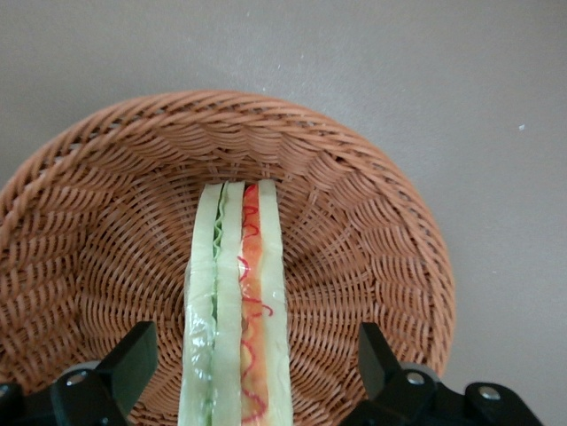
Query: How far above or below the gripper's pointing line does the sandwich near [236, 311] sit in the in-hand camera? (in inches) Number only. Positive means up.
Result: +0.2
Query: I need to line up with the sandwich near [236, 311]. How far sideways? (in inches) Number only. Count right as positive.
Result: -0.5
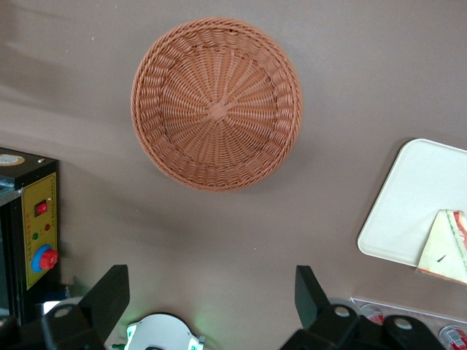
Query: How far above or below the gripper's pointing line does the basket near [217, 103] sit in the in-hand camera? (in inches) Number only. Positive means up.
Result: +5.1
